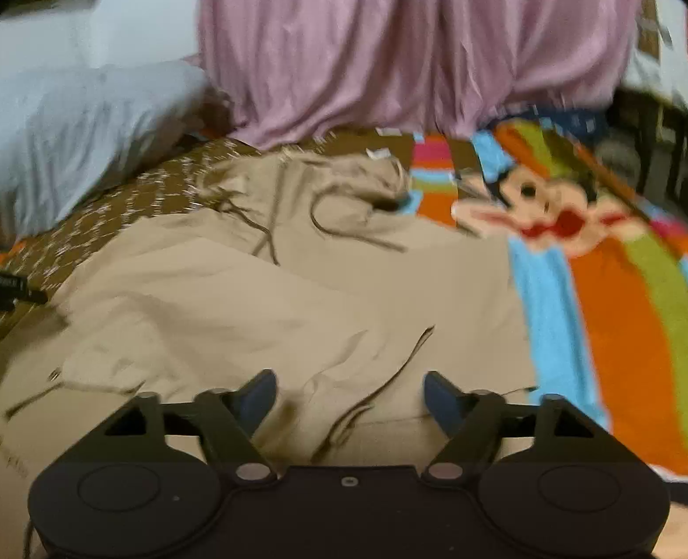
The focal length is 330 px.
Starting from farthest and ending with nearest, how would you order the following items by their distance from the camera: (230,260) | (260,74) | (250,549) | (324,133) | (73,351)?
(260,74)
(324,133)
(230,260)
(73,351)
(250,549)

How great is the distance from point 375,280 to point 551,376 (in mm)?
189

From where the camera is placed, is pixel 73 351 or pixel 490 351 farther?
pixel 73 351

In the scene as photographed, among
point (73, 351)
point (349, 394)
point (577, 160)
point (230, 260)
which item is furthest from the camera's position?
point (577, 160)

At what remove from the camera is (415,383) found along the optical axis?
20.9 cm

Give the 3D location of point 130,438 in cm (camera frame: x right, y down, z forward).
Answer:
(-5.0, 3.6, 5.7)

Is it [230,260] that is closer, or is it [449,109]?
[230,260]

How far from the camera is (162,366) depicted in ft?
0.79

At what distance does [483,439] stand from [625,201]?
52.2 cm

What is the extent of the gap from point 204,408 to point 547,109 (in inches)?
50.24

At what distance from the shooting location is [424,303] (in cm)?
28.3

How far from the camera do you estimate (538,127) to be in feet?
2.29

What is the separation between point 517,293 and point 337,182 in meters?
0.29

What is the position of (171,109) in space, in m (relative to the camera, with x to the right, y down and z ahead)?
(-0.502, -0.502, 0.769)

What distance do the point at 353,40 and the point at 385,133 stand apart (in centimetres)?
34.3

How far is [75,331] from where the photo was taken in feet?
0.90

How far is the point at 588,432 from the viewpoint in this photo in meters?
0.06

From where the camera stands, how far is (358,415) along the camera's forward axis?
0.20m

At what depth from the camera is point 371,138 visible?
31.97 inches

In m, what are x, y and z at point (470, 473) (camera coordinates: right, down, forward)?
(0.024, 0.037, 0.051)

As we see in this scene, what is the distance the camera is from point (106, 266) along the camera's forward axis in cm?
38.0

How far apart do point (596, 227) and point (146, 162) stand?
3.451 ft

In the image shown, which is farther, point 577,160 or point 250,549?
point 577,160
